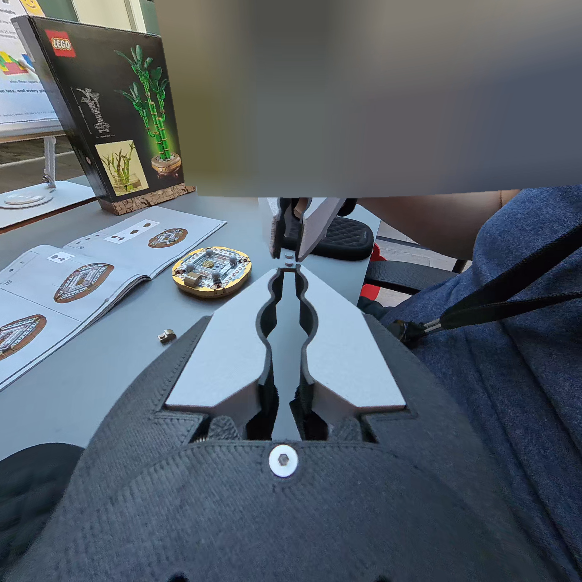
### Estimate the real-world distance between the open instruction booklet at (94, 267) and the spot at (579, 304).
0.455 metres

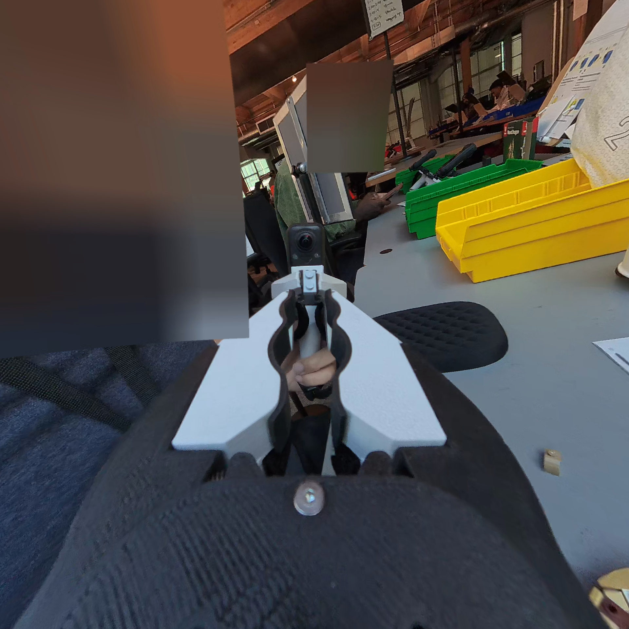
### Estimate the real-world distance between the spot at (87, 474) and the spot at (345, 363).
0.183 metres

